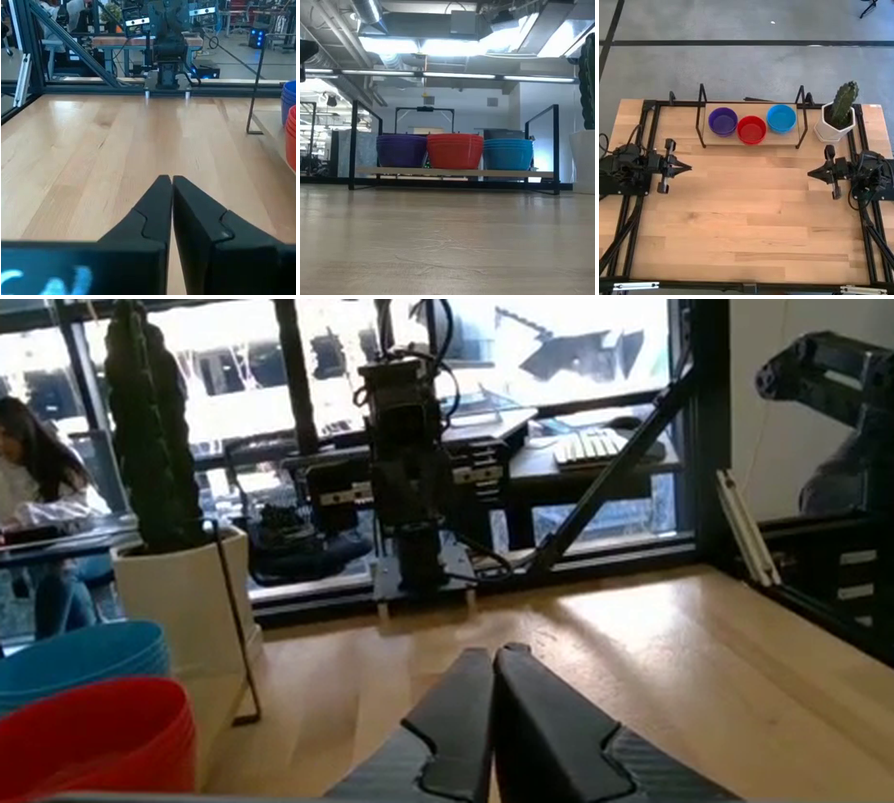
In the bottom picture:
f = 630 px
How far is the surface at <850, 744> from me, looking through this camera, in inches?
about 16.5 inches
Estimate depth: the person seen at <20, 462>. Use inches.
about 104.6 inches
Of the two, the surface at <293, 554> and the surface at <853, 728>, which is closest to the camera?
the surface at <853, 728>
Need to know how much deeper the surface at <748, 558> is than the surface at <177, 778>. Use inches.
about 16.2 inches
nearer the camera? the surface at <331, 481> or the surface at <783, 718>
the surface at <783, 718>
